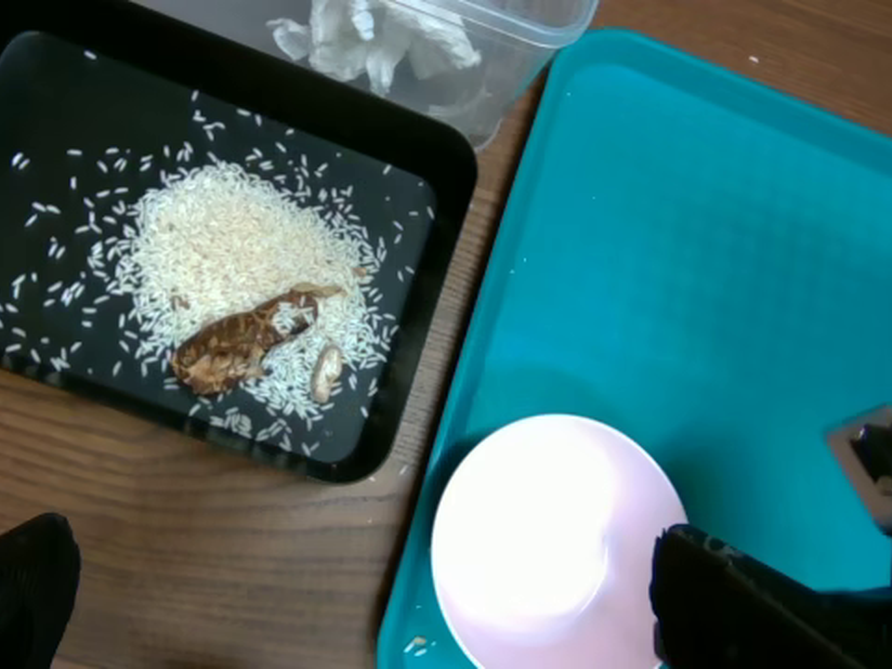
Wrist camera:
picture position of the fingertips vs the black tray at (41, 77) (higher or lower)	lower
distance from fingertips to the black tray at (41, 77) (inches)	13
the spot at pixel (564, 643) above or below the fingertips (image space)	below
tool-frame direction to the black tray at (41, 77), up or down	up
